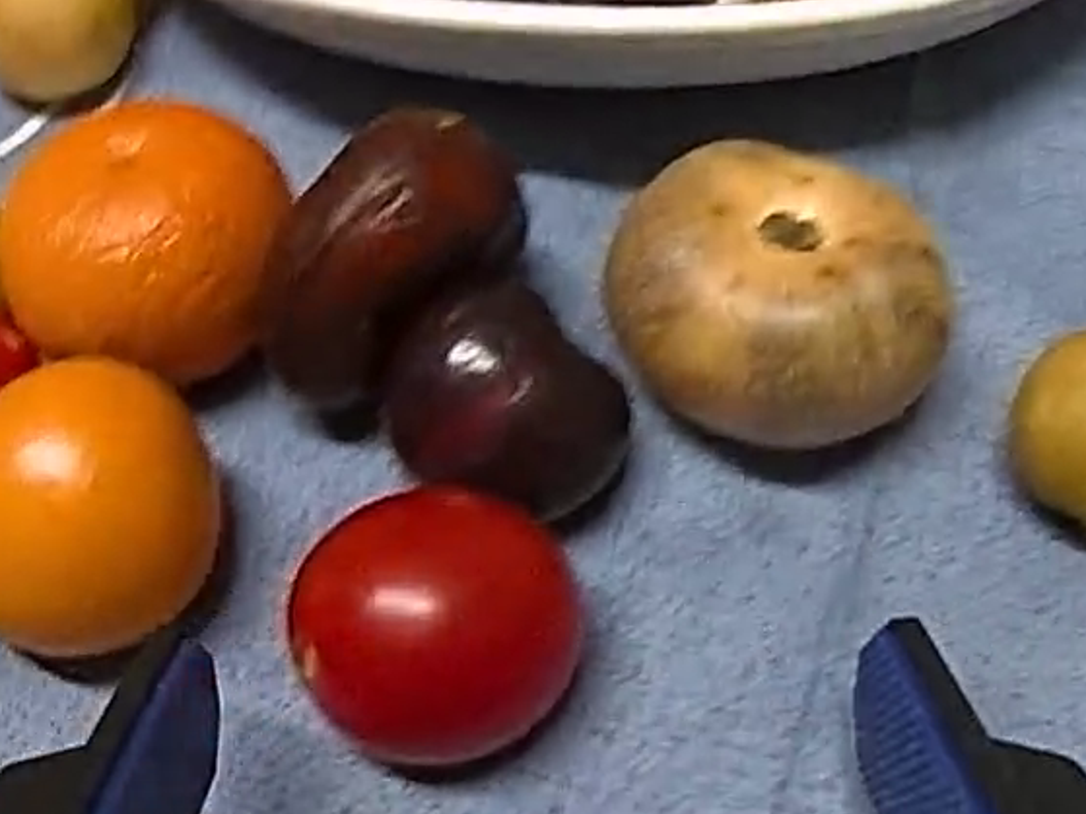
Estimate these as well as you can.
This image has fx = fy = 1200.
Query: Where should a robot be, right or left of the orange @ <80, 513>, to pull it away from the side edge of the picture it's nearest?
Result: right
Query: Would rotating the camera to the left push the tan fruit @ <772, 286> further from the centre of view?
Result: yes
Query: Someone meant to say 'the right one' of the tan fruit @ <772, 286> and the red tomato @ <438, 610>, as the camera sees them, but said 'the left one' by mistake. Which did they intend, the tan fruit @ <772, 286> or the red tomato @ <438, 610>?
Result: the tan fruit
Query: Scanning the image column by column from left to right, which do you reach first, the orange @ <80, 513> or the red tomato @ <438, 610>?
Result: the orange
Query: Which side of the photo, bottom or top, should a crop start from so that the tan fruit @ <772, 286> disappears before the red tomato @ <438, 610>?
Result: top
